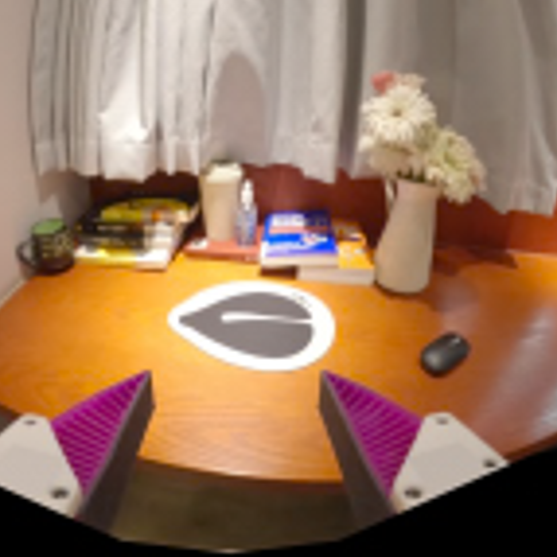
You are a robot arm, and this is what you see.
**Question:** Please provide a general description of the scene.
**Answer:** A wooden desk stands before pale curtains, with books, a dark mug, a small clear bottle and a vase of flowers arranged towards the back. A dark, leaf-shaped item with a white border lies near the middle of the surface, and a computer mouse rests to the right. Two gripper fingers with purple inner surfaces extend into the foreground.

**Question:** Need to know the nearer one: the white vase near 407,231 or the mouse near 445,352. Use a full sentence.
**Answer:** Of the white vase near 407,231 and the mouse near 445,352, the camera is closer to the mouse.

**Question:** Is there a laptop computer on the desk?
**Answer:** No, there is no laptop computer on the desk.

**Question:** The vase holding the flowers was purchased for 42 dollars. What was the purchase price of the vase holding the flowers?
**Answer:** The vase was purchased for 42 dollars.

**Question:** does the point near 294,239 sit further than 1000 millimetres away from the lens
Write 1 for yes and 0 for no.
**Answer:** 0

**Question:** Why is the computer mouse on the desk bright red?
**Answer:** The computer mouse is black, not bright red.

